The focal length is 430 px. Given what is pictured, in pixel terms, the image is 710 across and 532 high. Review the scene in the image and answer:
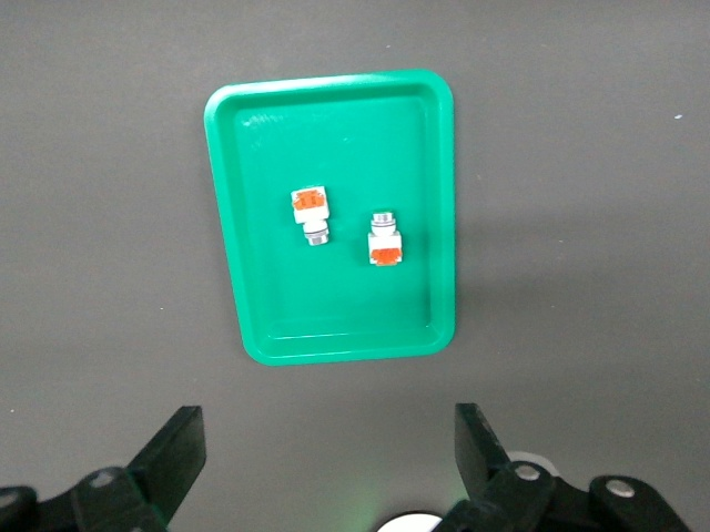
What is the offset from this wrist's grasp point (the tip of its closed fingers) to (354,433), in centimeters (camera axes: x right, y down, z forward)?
(0.5, 17.2, 45.1)

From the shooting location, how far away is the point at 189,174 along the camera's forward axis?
500 millimetres

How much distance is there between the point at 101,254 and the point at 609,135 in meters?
0.622

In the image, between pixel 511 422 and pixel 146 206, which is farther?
pixel 511 422

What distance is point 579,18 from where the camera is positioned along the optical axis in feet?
1.481

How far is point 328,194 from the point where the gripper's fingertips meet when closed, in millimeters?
377

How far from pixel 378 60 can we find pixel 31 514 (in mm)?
472

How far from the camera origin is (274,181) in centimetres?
50.3

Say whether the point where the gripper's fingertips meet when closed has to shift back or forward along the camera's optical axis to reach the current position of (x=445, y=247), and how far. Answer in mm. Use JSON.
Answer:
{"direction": "forward", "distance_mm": 338}

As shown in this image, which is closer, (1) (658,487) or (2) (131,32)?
(2) (131,32)

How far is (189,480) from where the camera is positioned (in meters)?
0.139

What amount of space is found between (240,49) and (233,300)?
0.961 ft

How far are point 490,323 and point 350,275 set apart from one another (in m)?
0.195

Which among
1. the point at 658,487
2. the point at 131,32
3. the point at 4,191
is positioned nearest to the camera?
the point at 131,32

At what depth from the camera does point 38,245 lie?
1.720 ft

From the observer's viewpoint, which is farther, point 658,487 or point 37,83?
point 658,487

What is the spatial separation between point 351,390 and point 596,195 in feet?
1.308

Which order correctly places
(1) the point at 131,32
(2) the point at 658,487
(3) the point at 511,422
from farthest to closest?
(2) the point at 658,487, (3) the point at 511,422, (1) the point at 131,32

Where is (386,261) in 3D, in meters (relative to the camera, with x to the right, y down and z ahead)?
(0.033, -0.011, 0.504)

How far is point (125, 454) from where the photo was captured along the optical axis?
625mm

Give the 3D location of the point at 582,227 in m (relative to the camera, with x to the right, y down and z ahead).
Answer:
(0.275, -0.053, 0.523)

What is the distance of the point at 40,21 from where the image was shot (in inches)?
17.68

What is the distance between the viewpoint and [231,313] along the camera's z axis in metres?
0.555

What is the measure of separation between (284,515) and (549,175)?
62.1cm

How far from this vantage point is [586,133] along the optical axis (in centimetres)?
48.8

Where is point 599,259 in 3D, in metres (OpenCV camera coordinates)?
(0.303, -0.014, 0.536)

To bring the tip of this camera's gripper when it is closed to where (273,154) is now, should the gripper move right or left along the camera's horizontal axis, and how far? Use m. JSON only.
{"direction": "left", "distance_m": 0.087}
